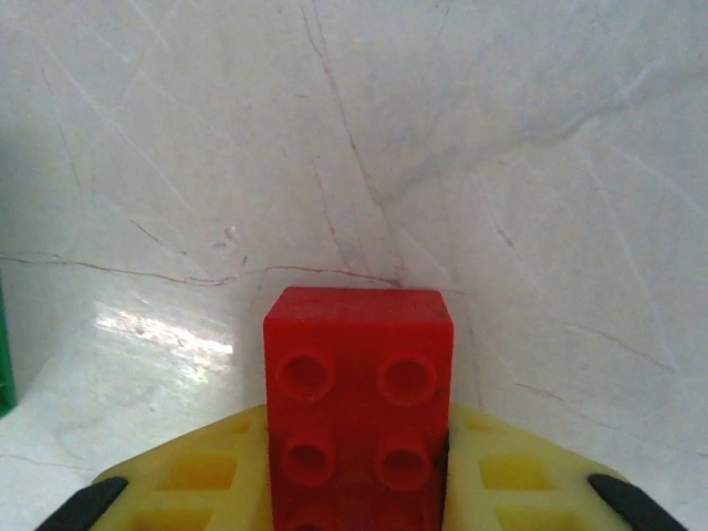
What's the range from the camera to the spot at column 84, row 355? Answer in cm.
The spot at column 84, row 355 sits about 9.7 cm away.
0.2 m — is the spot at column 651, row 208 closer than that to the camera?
yes
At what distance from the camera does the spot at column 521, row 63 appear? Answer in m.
It's about 0.078 m away.
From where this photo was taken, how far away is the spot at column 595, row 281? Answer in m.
About 0.088 m.
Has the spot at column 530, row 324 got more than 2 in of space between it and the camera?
yes
